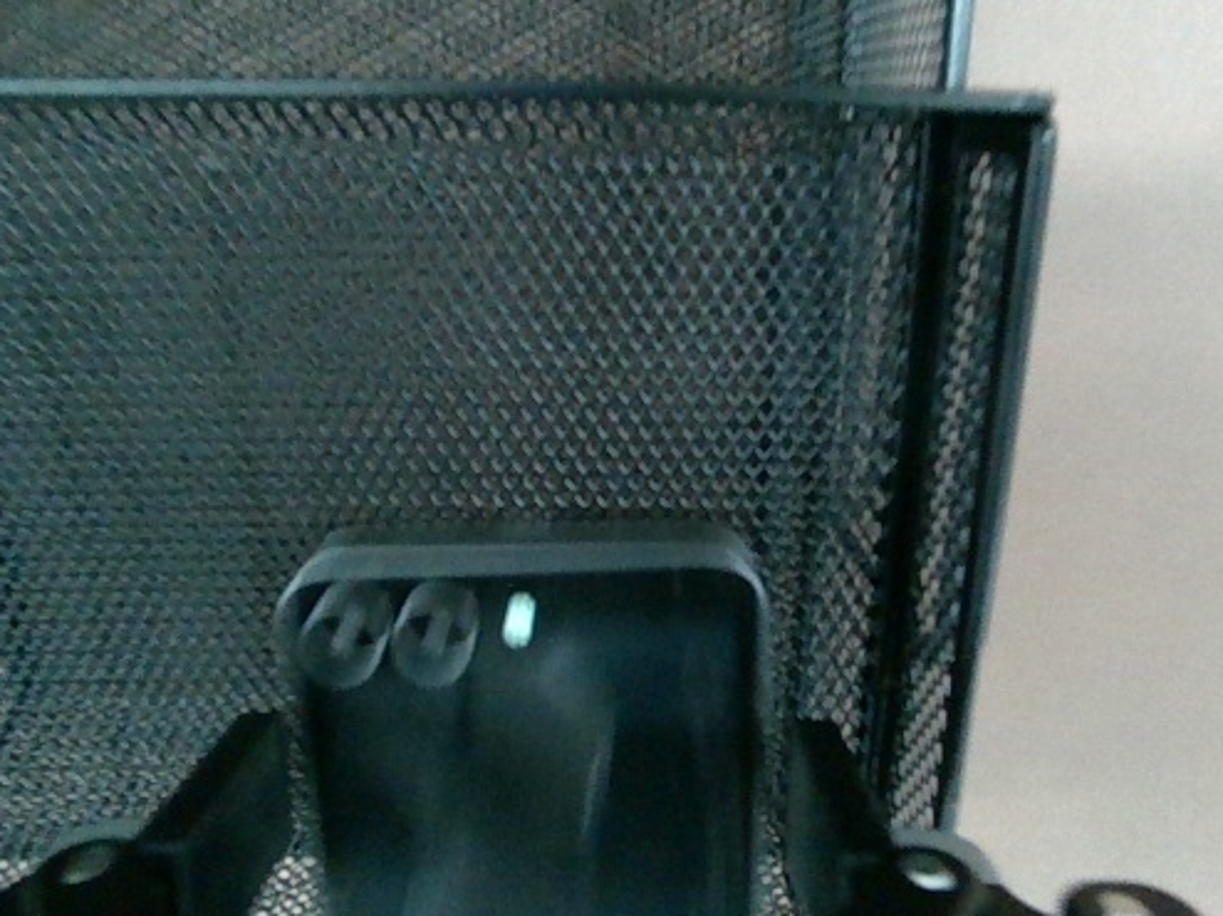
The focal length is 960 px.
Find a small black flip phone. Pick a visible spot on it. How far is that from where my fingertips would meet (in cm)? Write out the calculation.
Where the fingertips would meet: at (547, 751), depth ≈ 16.4 cm
Small black flip phone: at (533, 773), depth ≈ 14.1 cm
Ahead = object depth - fingertip depth = 14.1 - 16.4 = -2.3 cm
Right of the fingertips ≈ -0.1 cm
Down from the fingertips ≈ -0.5 cm
Total distance = sqrt(ahead^2 + right^2 + down^2) = sqrt((-2.3)^2 + (-0.1)^2 + (-0.5)^2) = 2.4 cm
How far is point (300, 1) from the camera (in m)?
0.25
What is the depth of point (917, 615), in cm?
16.8
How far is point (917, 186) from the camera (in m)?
0.17
